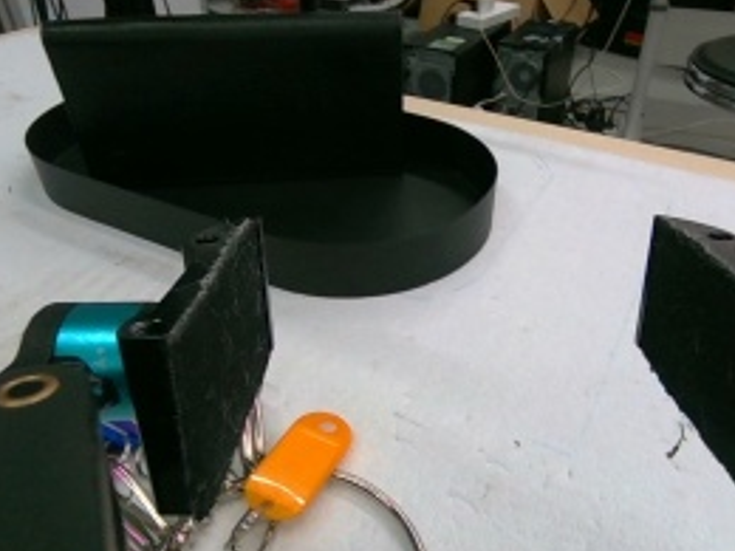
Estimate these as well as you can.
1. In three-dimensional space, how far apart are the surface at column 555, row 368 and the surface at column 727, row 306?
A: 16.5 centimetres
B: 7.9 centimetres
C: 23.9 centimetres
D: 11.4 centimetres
A
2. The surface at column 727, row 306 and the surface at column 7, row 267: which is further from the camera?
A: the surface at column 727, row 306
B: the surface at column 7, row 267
B
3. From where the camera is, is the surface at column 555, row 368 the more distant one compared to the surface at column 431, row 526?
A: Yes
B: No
A
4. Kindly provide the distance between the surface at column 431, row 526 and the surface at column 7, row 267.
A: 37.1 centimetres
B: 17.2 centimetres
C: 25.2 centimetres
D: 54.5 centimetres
C
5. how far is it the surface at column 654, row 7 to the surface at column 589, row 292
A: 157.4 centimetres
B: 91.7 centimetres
A
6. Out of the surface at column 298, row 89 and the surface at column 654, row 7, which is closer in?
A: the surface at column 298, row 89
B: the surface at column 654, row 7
A
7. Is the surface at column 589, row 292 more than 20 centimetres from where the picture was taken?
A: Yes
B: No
A
